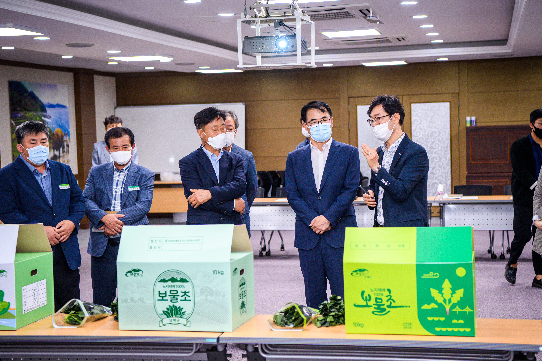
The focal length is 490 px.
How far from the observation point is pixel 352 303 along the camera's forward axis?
1835 mm

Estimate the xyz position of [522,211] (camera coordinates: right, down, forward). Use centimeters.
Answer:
(245, 31, 475)

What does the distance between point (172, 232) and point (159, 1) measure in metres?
4.10

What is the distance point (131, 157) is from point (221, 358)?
2069mm

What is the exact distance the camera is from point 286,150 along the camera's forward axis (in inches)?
413

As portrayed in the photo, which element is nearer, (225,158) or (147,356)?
(147,356)

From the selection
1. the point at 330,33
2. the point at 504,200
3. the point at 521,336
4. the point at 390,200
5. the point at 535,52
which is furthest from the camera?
the point at 535,52

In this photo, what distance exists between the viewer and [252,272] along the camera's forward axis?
207cm

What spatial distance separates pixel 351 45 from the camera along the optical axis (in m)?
8.51

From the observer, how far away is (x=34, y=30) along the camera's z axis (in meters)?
5.45

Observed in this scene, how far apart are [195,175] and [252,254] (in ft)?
4.77

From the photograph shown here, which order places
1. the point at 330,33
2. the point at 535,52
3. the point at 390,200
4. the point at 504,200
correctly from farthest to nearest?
the point at 535,52 → the point at 330,33 → the point at 504,200 → the point at 390,200

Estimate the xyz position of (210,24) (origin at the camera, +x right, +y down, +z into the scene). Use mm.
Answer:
(-834, -2133, 6664)

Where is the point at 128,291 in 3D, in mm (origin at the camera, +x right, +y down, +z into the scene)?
(-565, 442, 1935)

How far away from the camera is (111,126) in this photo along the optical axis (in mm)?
5613

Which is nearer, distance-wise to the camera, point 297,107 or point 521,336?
point 521,336

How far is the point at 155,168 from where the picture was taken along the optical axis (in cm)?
1070

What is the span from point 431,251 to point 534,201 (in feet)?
5.45

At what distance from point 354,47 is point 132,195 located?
6.63 meters

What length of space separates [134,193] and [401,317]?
223 cm

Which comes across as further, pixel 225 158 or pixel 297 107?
pixel 297 107

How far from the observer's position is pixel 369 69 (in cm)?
1003

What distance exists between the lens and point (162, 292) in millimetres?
1911
